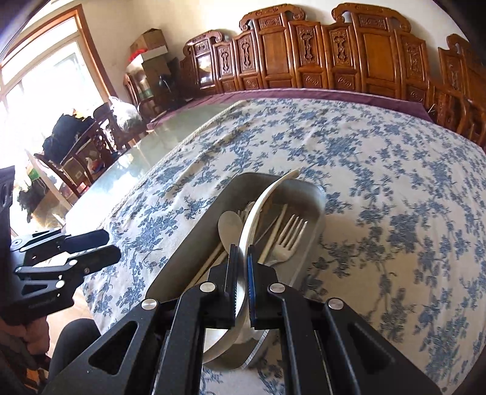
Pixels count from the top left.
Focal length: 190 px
How wide is the silver fork near <291, 235>, so I know how far to open the claw? A rough figure will do. Edge to edge, the silver fork near <291, 235> spans 1 inch.
I'd like to know the distance between the tray near <304, 198> and the silver fork near <291, 235>. A rough figure will do. The real-world distance between the tray near <304, 198> and the silver fork near <291, 235> is approximately 2 inches.
How long is the silver fork near <291, 235> in reality? A rough figure will do. Lengthwise, the silver fork near <291, 235> comes in at around 2 inches.
What distance is the silver fork near <291, 235> from the camera at? A rough figure will do. The z-distance from the camera to the silver fork near <291, 235> is 8 inches.
